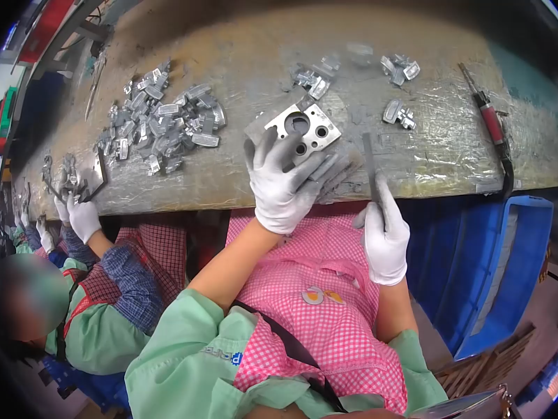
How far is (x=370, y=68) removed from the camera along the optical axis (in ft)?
0.967

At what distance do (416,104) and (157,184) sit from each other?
533 millimetres

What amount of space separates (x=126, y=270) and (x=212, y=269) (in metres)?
0.300

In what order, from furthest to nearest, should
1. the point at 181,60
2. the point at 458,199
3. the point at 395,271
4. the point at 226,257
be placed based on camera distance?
the point at 458,199
the point at 181,60
the point at 226,257
the point at 395,271

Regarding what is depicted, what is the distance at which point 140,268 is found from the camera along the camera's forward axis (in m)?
0.448

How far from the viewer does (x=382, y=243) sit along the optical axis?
0.249 m

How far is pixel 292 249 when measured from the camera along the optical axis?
1.348 ft

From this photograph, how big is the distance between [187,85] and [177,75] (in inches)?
1.76

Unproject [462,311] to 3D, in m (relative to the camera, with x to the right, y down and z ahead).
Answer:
(0.545, 0.318, 0.408)

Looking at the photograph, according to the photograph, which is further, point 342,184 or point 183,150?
point 183,150

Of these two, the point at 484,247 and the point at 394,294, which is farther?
the point at 484,247

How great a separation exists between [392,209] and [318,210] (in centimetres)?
36.8

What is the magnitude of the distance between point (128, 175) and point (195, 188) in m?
0.209

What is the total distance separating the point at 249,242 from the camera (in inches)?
12.04

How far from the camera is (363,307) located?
34.9 centimetres

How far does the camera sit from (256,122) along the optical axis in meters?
0.327

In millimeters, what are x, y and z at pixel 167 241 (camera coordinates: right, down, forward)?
(-355, 103, 609)

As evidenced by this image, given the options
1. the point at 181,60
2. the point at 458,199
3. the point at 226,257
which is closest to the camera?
the point at 226,257

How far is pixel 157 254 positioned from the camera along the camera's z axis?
0.593m

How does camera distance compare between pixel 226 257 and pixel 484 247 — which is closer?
pixel 226 257

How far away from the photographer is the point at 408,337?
0.252 metres

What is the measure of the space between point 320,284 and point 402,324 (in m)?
0.168

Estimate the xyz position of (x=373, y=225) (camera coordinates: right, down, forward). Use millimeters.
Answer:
(122, 22, 259)
